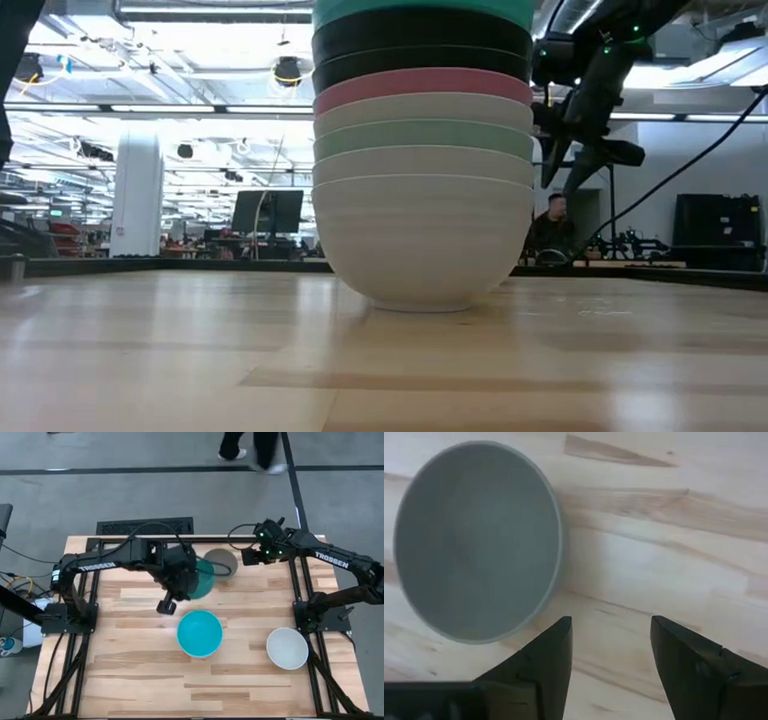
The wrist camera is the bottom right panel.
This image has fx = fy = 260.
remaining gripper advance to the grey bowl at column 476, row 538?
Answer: 144 millimeters
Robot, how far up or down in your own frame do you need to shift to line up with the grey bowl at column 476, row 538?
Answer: Up: 6 millimeters
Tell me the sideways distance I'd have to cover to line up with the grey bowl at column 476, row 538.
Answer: Left: 112 millimeters
